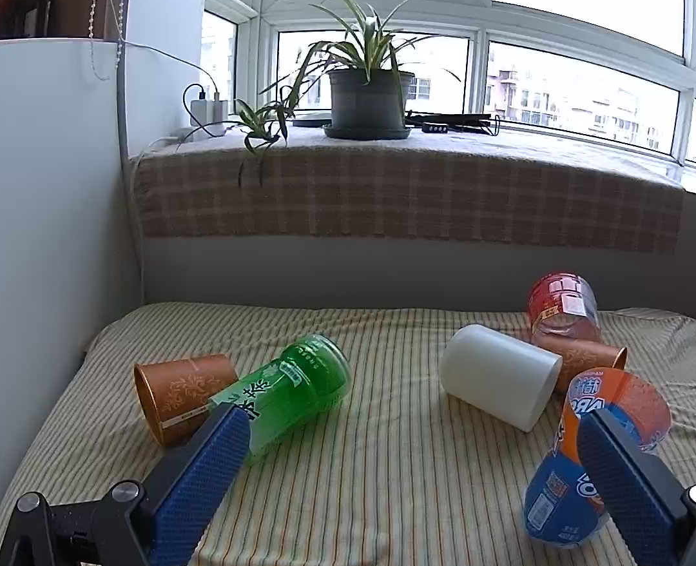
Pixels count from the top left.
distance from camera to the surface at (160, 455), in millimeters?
From the viewpoint of this photo, the surface at (160, 455) is 294mm away.
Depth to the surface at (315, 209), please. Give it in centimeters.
From the lens, the surface at (315, 209) is about 56.5cm away.
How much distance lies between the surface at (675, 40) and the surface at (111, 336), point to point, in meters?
The segment joining the surface at (675, 40) and the surface at (111, 336) has a length of 1.924m.
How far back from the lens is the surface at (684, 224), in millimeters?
The estimated depth of the surface at (684, 224) from the camera is 514mm.
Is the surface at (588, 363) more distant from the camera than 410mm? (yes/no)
no
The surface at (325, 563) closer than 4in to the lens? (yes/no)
no
